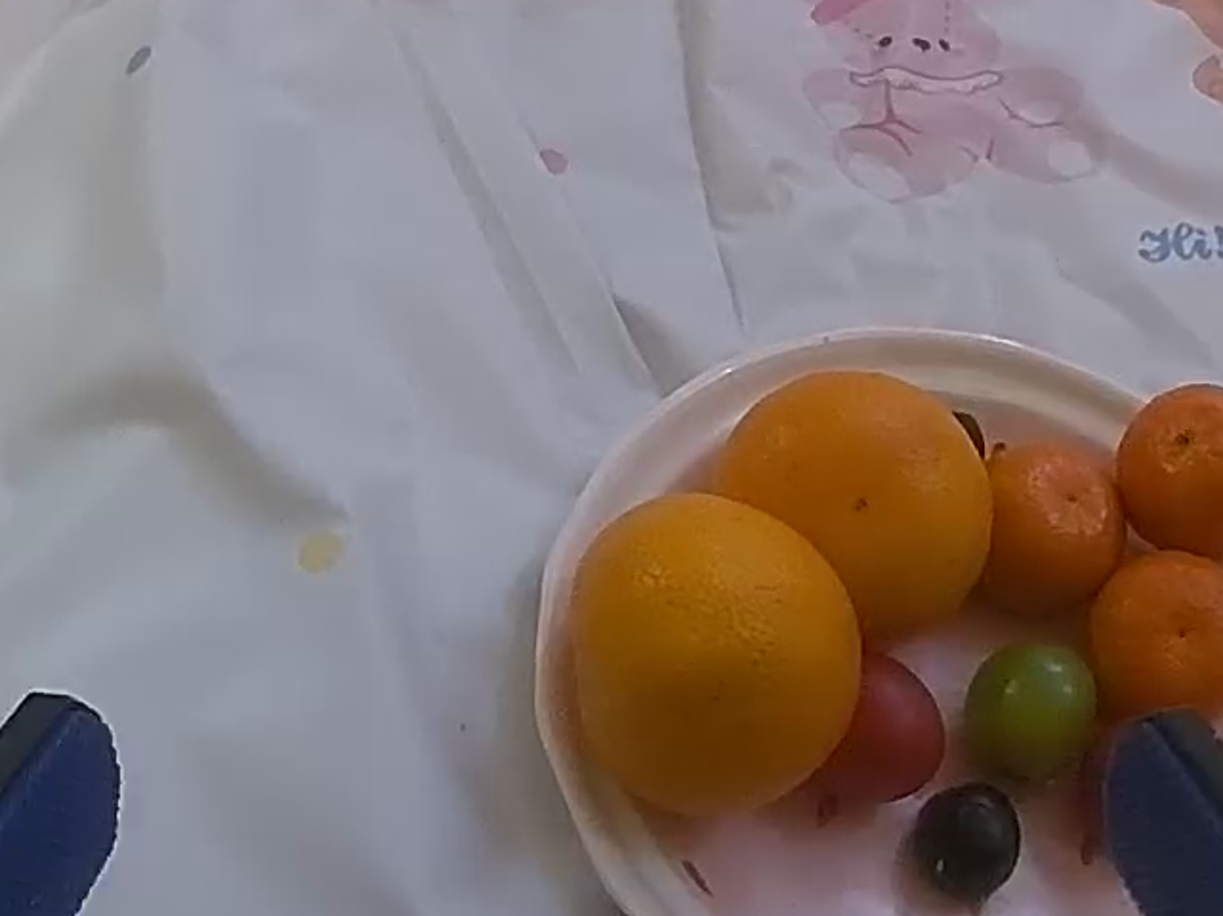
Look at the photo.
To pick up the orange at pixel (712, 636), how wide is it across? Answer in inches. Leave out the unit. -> 2.1
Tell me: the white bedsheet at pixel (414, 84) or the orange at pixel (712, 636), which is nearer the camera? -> orange
